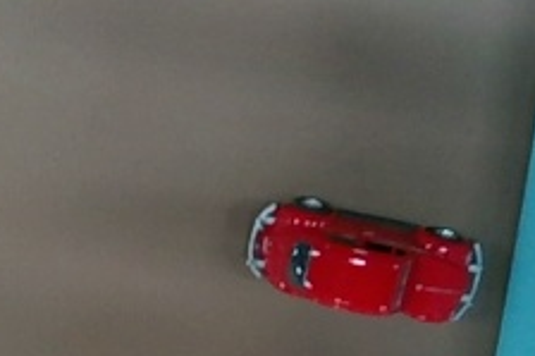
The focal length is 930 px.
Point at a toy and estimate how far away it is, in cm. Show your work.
Position in the image: (342, 259)
Edges: (252, 236), (475, 287)
Size in the image = sqrt((475 - 252)**2 + (287 - 236)**2) = 229 px
Actual size ~ 11.4 cm
Distance from the camera = focal length * actual size / size in the image = 930 * 11.4 / 229 = 46.3 cm
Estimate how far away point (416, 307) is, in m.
0.456
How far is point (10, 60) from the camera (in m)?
0.453
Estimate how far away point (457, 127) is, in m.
0.456
